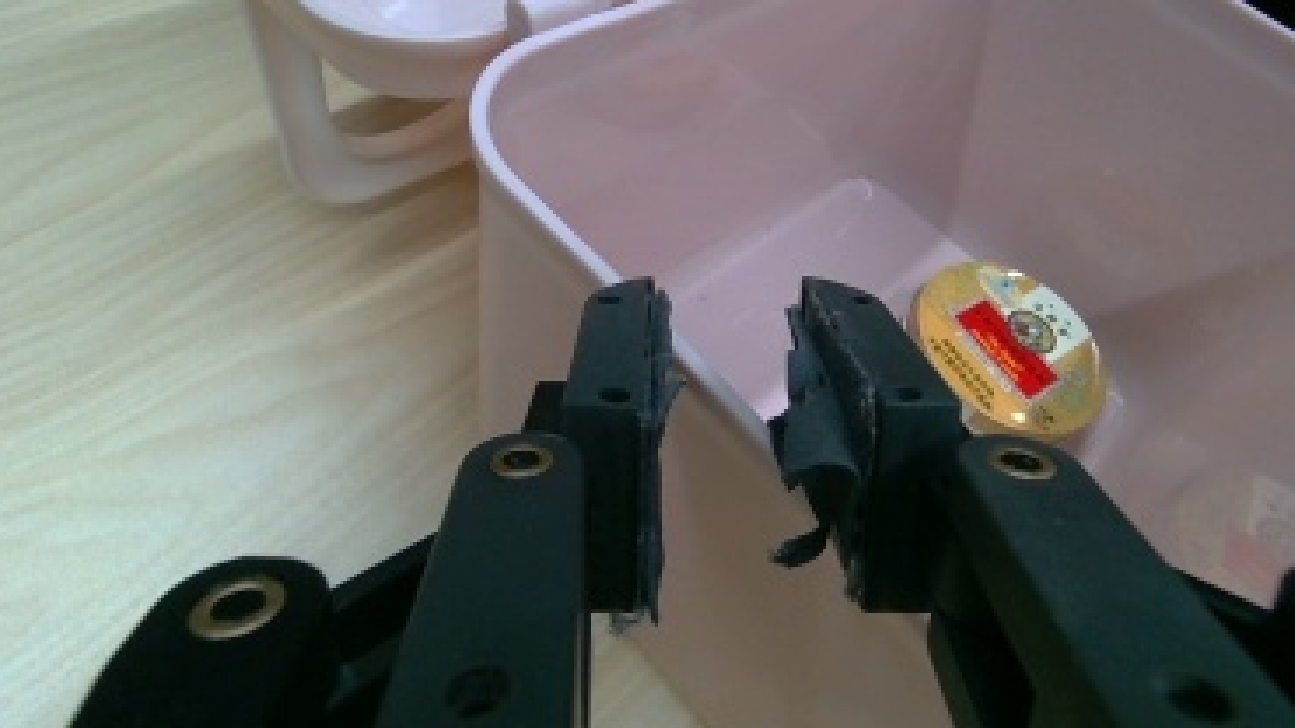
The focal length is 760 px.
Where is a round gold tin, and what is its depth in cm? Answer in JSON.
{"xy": [1002, 334], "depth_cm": 26.1}
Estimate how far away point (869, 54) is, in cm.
25.2
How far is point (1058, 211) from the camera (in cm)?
27.5
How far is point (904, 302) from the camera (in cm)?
29.2
